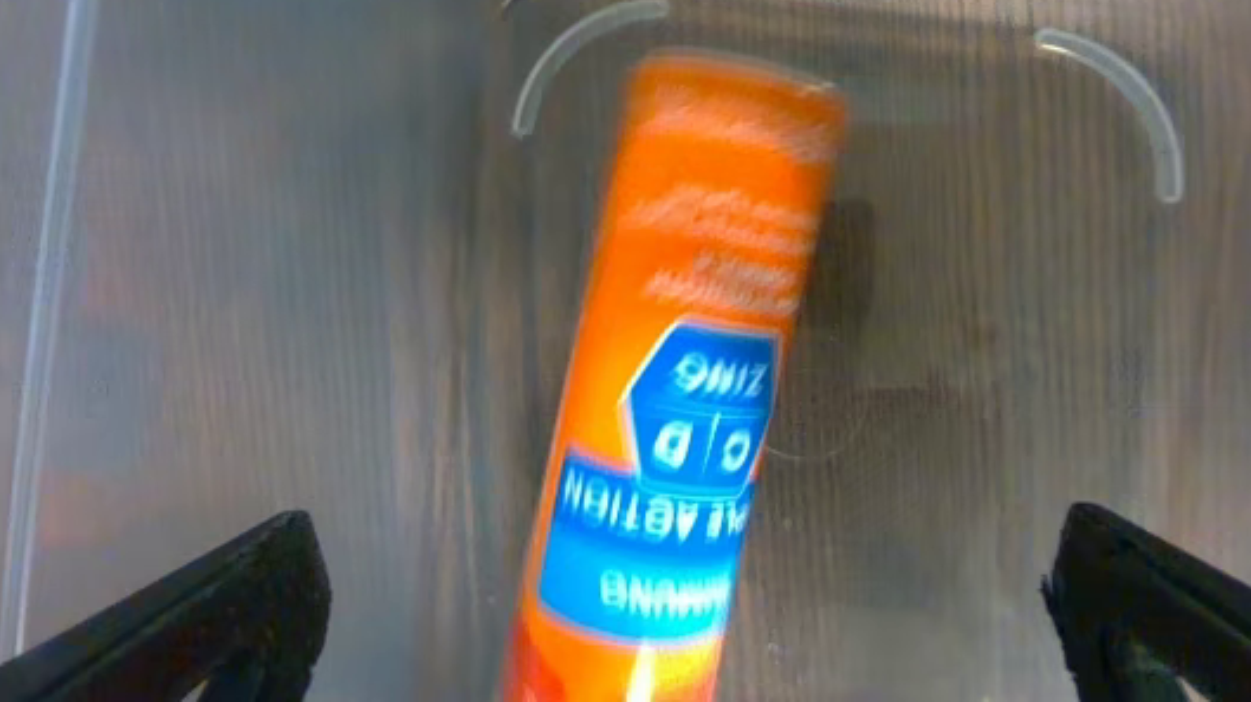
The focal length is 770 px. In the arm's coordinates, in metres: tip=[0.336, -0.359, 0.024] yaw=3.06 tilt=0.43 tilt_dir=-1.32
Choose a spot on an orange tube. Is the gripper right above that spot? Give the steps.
Orange tube: pixel (731, 121)
Where the gripper would land: (689, 550)
Gap right in the picture ≈ 0.004 m
Gap up in the picture ≈ 0.053 m
Picture right, in the arm's axes = (cos(yaw), sin(yaw)) = (cos(3.06), sin(3.06)) = (-0.997, 0.082)
Picture up, in the arm's axes = (-sin(yaw), cos(yaw)) = (-0.082, -0.997)
Move = gap right × picture right + gap up × picture up = 0.004 × (-0.997, 0.082) + 0.053 × (-0.082, -0.997) = (-0.008, -0.053) m
Goal = tip + move = (0.336, -0.359) + (-0.008, -0.053) = (0.328, -0.412) m
Distance to move = √((-0.008)² + (-0.053)²) = 0.054 m
Lined up (within 0.02 m)? 0.054 ≥ 0.02, so no
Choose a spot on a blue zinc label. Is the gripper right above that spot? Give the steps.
Blue zinc label: pixel (649, 523)
Where the gripper would land: (689, 550)
Gap right in the picture ≈ -0.005 m
Gap up in the picture ≈ 0.004 m
Picture right, in the arm's axes = (cos(yaw), sin(yaw)) = (cos(3.06), sin(3.06)) = (-0.997, 0.082)
Picture up, in the arm's axes = (-sin(yaw), cos(yaw)) = (-0.082, -0.997)
Move = gap right × picture right + gap up × picture up = -0.005 × (-0.997, 0.082) + 0.004 × (-0.082, -0.997) = (0.005, -0.004) m
Goal = tip + move = (0.336, -0.359) + (0.005, -0.004) = (0.341, -0.363) m
Distance to move = √(0.005² + (-0.004)²) = 0.006 m
Lined up (within 0.02 m)? 0.006 < 0.02, so yes
